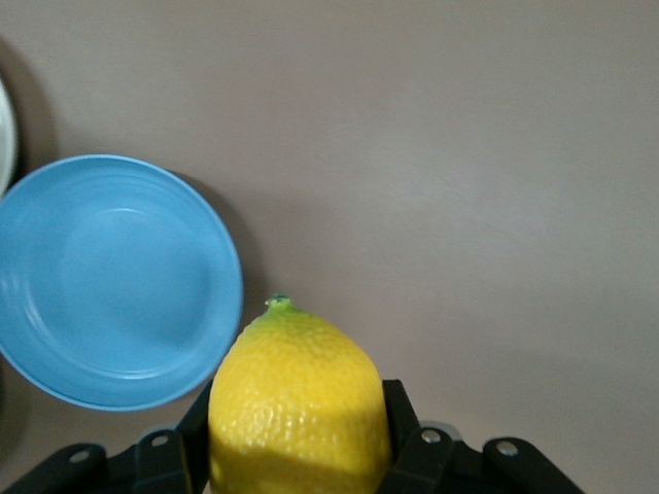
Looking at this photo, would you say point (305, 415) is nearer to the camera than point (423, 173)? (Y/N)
Y

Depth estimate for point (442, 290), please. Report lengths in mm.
328mm

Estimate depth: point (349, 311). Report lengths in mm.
328mm

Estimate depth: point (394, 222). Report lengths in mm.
319mm

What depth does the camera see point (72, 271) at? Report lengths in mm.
305mm

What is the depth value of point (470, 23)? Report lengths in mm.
299mm

